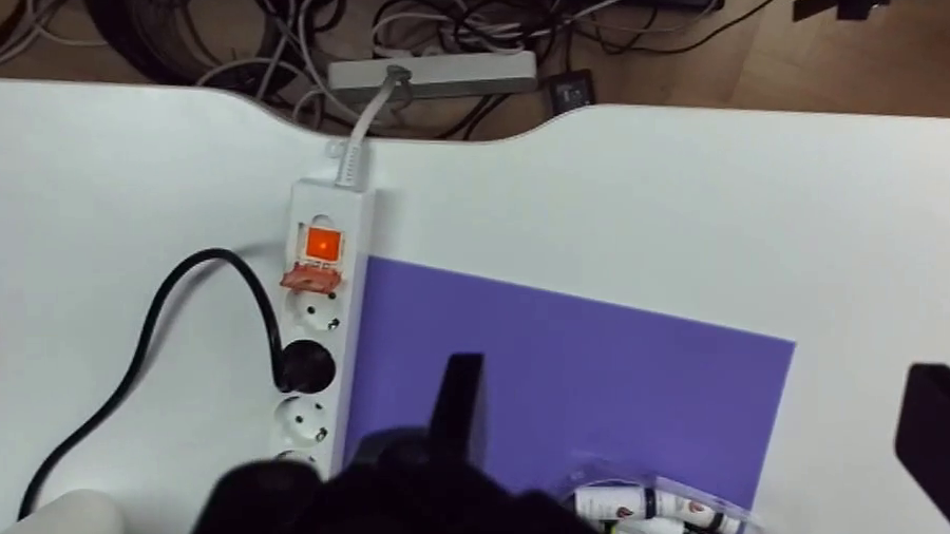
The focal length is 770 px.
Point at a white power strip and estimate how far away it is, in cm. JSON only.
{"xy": [329, 208], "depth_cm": 50.9}
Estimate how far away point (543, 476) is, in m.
0.596
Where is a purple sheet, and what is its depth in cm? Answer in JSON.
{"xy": [629, 385], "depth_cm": 58.4}
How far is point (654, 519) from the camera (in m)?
0.581
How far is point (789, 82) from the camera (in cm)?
122.9
